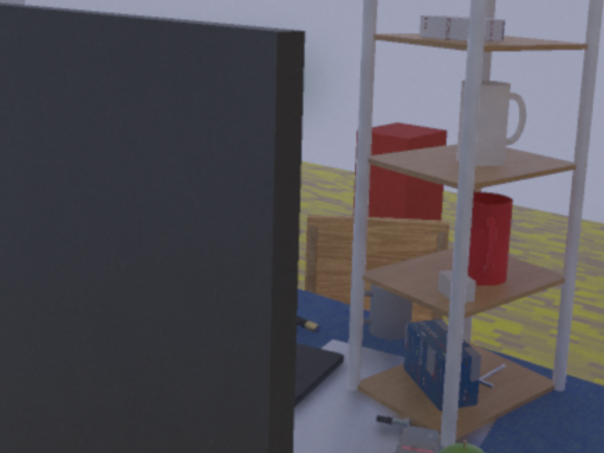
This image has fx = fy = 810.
Camera-to-box near [432, 363] range (centimeters)? Round it. Answer in JSON.

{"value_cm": 112}

Which is farther away in this picture, the point at [433, 232] or the point at [504, 446]? Answer in JSON.

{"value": "point at [433, 232]"}

Estimate, in the real 3D scene, the distance from the mug near [493, 121] to the box near [432, 363]. In centimeters, please. Round it. Answer in JSON.

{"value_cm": 34}

When you look at this picture and think about how far things are from the camera, which would you say is nearer, the mug near [493, 121] or the point at [270, 190]? Answer in JSON.

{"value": "point at [270, 190]"}

